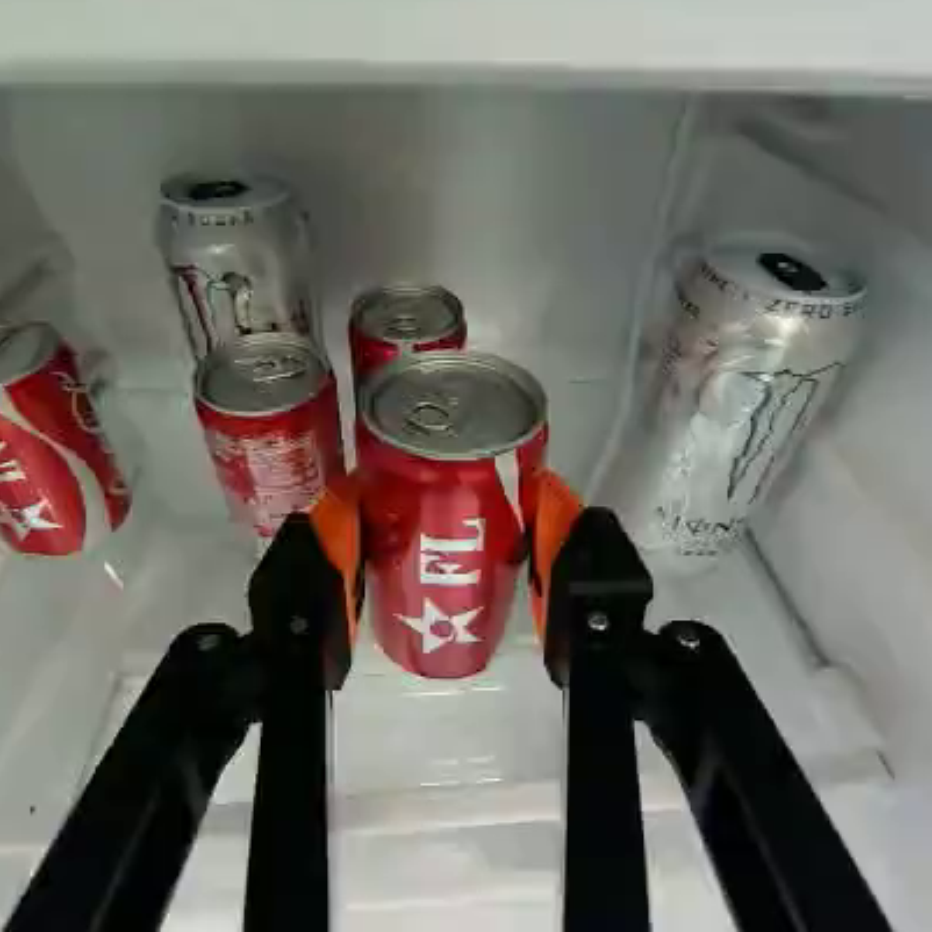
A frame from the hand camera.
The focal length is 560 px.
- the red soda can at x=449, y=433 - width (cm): 4.4
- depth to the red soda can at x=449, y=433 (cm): 13.7
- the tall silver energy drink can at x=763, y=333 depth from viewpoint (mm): 187
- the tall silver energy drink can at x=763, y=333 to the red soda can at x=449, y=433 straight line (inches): 4.8
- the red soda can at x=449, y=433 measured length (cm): 9.6
